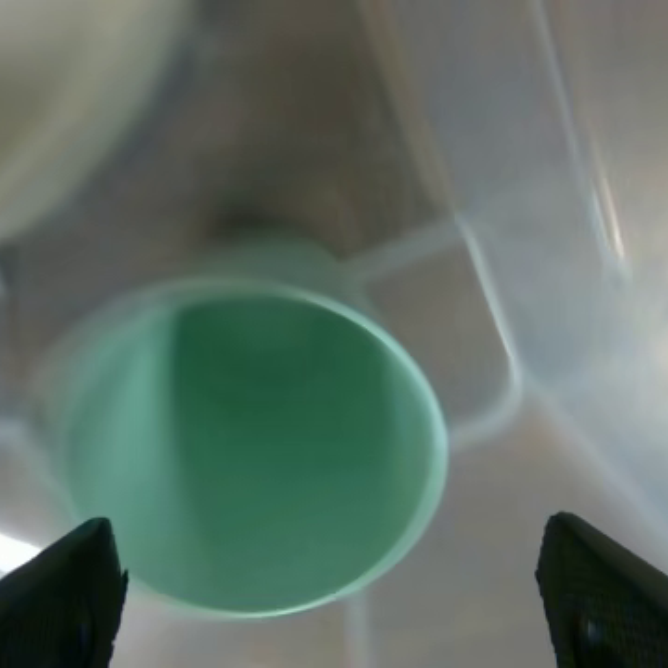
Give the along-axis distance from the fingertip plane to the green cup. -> 8.9cm
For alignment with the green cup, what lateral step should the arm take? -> Left: 2.7cm
